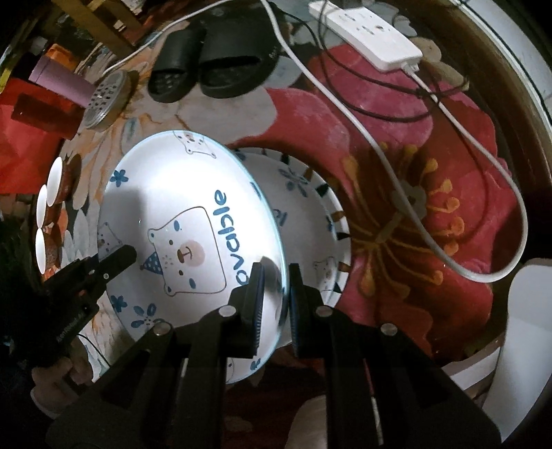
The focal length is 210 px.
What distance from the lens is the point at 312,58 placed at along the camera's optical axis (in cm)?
22.2

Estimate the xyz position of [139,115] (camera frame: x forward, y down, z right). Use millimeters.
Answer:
(272, -176, -223)

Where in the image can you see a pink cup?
(61, 81)

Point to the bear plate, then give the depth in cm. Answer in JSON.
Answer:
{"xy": [179, 221], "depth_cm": 15.2}

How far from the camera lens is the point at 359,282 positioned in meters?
0.195

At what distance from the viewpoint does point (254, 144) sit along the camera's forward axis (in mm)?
228

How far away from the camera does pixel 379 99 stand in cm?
20.3

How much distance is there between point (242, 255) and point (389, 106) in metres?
0.235

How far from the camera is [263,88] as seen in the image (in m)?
0.232

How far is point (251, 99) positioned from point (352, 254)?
215mm

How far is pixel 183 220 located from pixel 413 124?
266mm

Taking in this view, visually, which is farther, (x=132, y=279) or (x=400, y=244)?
(x=400, y=244)

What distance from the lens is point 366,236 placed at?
19.8 centimetres

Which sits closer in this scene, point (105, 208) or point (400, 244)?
point (105, 208)

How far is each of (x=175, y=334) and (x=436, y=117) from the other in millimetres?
324

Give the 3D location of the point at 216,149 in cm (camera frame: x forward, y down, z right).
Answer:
(11.4, -4.0, -3.2)

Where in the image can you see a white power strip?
[365, 31]

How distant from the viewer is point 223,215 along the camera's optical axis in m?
0.138

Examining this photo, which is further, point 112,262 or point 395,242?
point 395,242

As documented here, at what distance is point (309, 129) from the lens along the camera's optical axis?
0.217 metres
